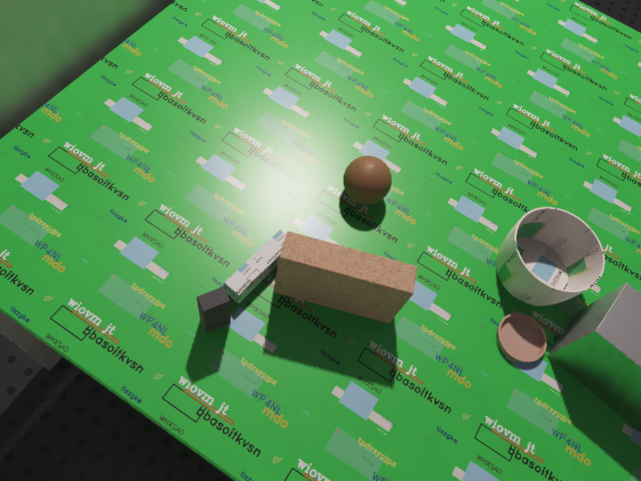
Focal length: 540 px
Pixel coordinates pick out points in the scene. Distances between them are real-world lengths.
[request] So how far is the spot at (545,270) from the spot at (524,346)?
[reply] 4.7 inches
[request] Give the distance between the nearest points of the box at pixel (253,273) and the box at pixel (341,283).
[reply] 0.2 inches
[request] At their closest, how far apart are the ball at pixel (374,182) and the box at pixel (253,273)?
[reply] 4.2 inches
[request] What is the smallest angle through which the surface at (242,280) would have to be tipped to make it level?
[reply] 0°
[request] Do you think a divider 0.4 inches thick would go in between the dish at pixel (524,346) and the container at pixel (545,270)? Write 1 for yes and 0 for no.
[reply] 1
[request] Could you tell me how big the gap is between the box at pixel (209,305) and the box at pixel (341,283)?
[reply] 2.5 inches
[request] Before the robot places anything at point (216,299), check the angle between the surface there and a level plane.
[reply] 1°
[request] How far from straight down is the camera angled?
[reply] 28°
